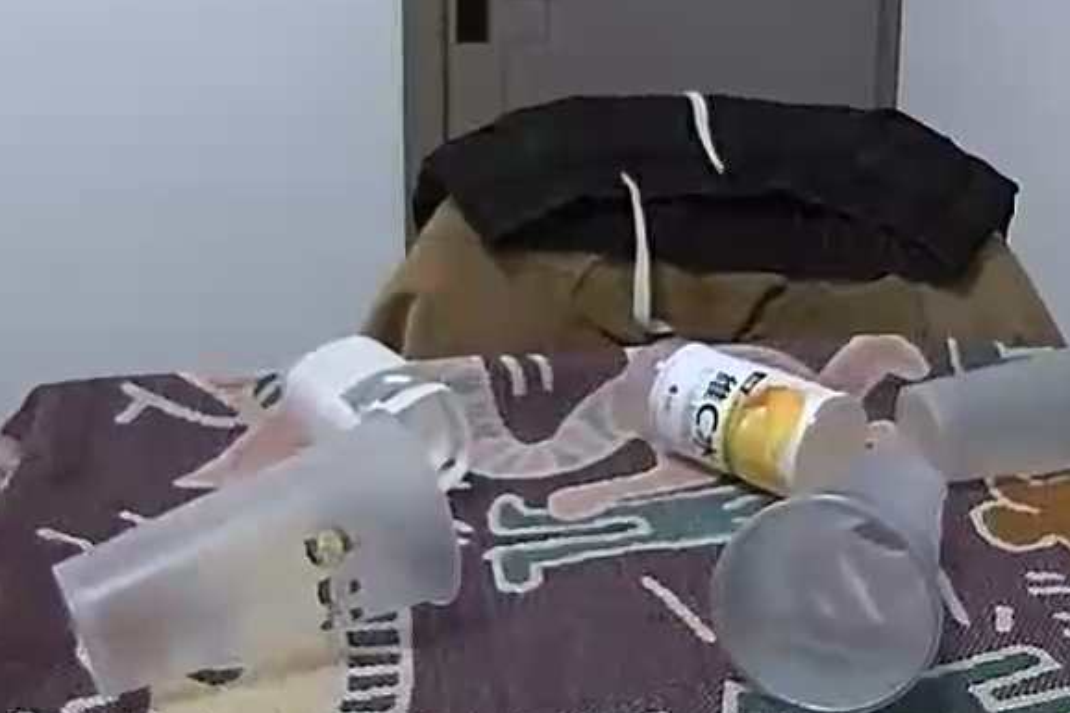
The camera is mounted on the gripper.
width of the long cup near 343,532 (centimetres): 6.6
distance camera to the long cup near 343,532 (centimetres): 43.1
